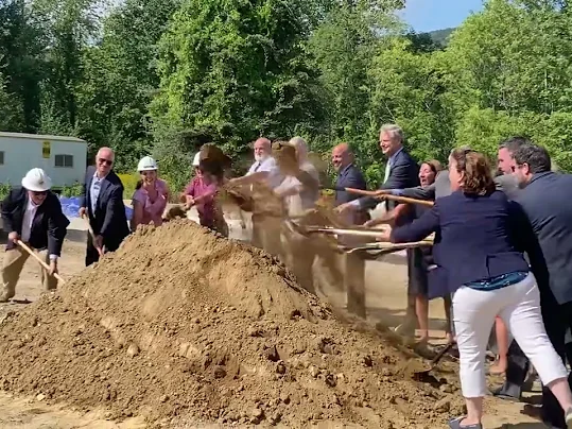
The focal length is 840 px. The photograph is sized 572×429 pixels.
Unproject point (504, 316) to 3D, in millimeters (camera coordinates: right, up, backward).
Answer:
(1202, -563, -4610)

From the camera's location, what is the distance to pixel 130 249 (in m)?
6.80

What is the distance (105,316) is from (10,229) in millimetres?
3298

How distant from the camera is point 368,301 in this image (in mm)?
7372

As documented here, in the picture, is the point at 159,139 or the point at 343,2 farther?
the point at 343,2

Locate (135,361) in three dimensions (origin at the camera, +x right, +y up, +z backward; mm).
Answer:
(-998, -974, -5536)

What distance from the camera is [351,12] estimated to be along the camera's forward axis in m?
42.5

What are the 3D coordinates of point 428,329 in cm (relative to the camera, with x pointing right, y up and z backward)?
(127, -103, -750)

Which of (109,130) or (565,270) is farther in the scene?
(109,130)

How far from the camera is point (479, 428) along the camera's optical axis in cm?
467

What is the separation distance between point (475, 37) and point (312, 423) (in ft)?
112

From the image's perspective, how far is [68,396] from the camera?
18.0 feet

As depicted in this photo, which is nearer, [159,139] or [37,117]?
[159,139]

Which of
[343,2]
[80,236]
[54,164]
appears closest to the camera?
[80,236]

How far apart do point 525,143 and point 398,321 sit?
2672 millimetres

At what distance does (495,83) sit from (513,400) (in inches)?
1230

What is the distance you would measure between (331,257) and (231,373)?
2.10m

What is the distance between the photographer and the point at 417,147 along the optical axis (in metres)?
39.2

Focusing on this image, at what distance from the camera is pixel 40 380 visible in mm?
5746

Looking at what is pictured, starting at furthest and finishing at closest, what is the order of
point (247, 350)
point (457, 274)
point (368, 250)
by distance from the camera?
1. point (368, 250)
2. point (247, 350)
3. point (457, 274)

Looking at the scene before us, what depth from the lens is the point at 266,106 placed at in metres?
32.5

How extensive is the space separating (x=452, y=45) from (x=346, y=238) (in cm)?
3351

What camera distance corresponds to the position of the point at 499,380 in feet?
20.9
